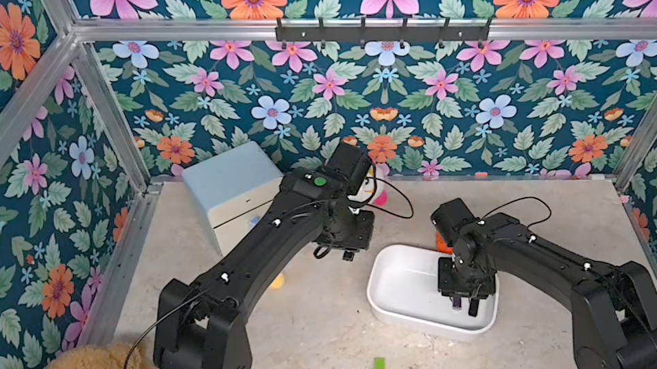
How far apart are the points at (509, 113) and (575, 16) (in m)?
0.236
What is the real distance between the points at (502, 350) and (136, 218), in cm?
88.8
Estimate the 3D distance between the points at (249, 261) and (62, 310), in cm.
61.2
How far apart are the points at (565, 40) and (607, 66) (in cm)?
11.9
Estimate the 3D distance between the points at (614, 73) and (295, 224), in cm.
81.6
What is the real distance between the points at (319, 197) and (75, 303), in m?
0.658
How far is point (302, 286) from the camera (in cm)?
103.7
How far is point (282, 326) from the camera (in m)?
0.981
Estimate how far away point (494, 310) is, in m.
0.927
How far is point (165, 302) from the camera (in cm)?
52.6
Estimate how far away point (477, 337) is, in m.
0.953
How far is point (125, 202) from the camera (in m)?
1.235
